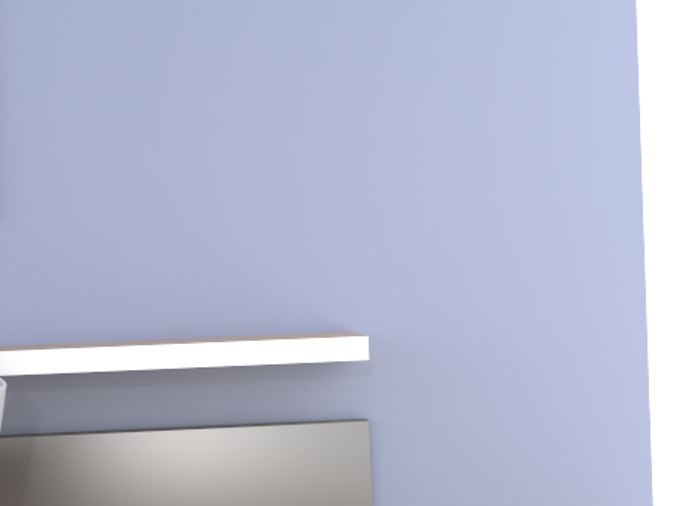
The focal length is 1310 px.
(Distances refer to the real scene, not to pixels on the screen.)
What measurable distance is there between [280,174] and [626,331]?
1.12 meters

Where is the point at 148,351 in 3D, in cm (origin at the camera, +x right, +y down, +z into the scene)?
(-48, 25, 330)

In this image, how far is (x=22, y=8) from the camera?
3.75 metres

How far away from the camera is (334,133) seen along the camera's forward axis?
12.5 feet

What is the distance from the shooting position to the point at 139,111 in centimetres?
377

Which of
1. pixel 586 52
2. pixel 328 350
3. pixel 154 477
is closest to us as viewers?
pixel 328 350

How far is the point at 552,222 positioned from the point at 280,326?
2.81ft

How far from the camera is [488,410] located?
12.6 feet

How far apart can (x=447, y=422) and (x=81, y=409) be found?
1063 mm

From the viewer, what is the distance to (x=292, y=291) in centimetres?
380

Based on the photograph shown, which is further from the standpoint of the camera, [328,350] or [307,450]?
[307,450]

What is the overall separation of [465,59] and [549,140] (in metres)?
0.34

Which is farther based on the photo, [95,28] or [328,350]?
[95,28]

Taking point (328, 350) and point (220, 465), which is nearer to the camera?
point (328, 350)

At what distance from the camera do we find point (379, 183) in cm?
383

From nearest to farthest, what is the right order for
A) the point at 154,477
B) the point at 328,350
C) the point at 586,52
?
the point at 328,350, the point at 154,477, the point at 586,52

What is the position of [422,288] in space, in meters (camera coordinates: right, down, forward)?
(0.25, 0.10, 3.83)

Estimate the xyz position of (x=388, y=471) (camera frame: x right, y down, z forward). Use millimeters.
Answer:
(151, 639, 3803)

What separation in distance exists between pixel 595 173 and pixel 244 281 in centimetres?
108

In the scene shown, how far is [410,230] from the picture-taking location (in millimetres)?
3833

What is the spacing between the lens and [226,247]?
3.78 metres

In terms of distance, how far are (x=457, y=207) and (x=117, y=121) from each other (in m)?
1.02

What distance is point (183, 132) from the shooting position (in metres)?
3.78
